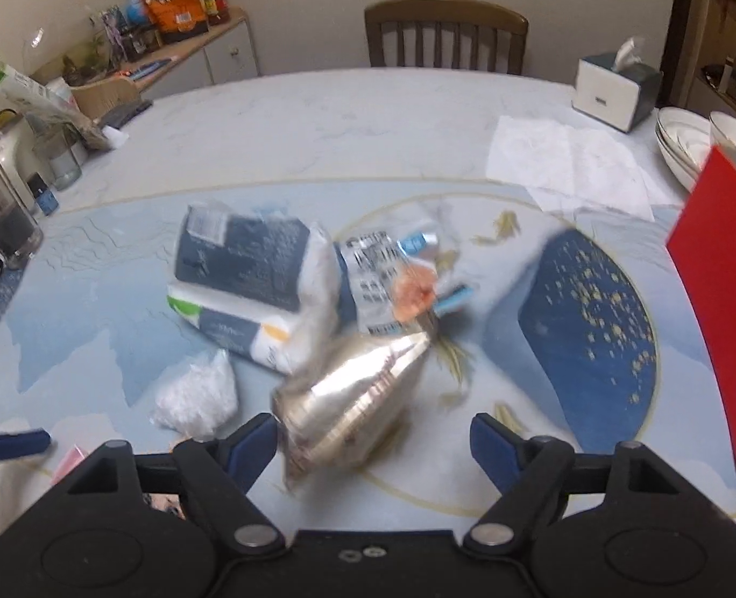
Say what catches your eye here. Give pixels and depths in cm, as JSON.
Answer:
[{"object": "crumpled gold foil packet", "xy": [352, 395], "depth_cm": 14.5}]

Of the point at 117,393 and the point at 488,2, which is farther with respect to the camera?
the point at 488,2

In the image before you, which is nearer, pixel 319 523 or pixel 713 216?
pixel 319 523

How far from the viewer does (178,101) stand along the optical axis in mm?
562

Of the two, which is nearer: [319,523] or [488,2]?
[319,523]

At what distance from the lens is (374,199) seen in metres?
0.332

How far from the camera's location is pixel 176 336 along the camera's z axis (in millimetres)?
259

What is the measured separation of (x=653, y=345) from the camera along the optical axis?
0.731ft

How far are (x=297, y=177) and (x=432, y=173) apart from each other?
0.125 metres

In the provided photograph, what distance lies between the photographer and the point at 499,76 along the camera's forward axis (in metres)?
0.507

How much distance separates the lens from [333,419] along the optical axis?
5.56 inches

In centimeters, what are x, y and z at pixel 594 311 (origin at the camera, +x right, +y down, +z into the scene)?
(15.5, 0.6, 24.4)

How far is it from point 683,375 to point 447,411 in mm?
170

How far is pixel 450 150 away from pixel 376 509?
1.076ft

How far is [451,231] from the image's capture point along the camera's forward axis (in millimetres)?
301

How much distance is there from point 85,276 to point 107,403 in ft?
0.509

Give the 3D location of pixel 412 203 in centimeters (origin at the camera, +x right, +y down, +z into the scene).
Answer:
(3.6, -8.0, 32.5)

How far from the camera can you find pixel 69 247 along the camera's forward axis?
0.350 meters
